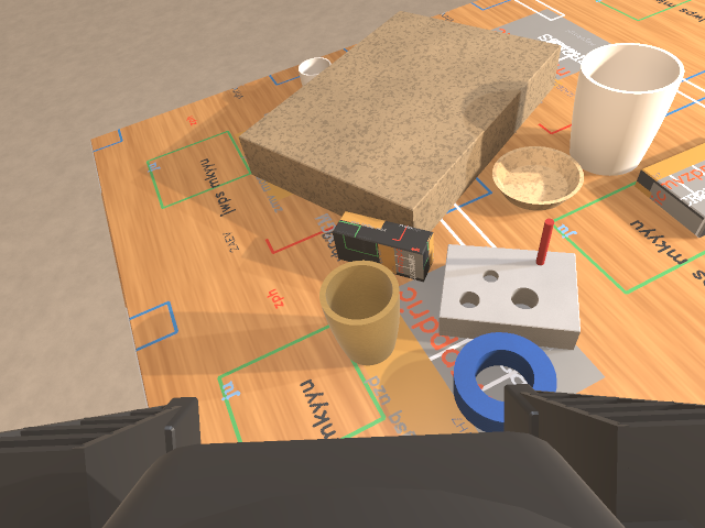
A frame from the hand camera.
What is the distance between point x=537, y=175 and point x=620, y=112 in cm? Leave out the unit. 7.4
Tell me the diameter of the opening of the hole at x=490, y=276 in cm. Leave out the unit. 1.0
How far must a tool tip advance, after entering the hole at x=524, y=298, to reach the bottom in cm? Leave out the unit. 1.8
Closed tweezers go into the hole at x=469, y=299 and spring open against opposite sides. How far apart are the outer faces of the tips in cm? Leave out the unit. 1.3
